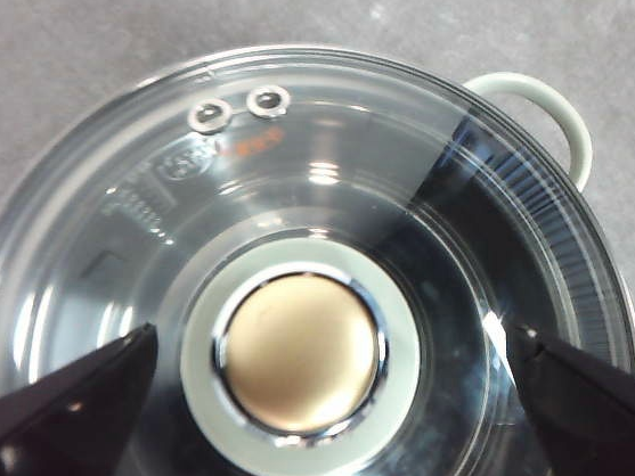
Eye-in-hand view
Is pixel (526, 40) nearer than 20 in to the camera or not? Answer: yes
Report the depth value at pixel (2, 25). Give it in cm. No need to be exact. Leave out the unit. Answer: 38
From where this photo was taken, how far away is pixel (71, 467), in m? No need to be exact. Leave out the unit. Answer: 0.10
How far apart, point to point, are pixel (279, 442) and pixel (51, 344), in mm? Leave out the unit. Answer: 108
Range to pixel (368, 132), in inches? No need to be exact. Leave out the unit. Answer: 9
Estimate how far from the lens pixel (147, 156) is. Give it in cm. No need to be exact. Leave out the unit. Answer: 21
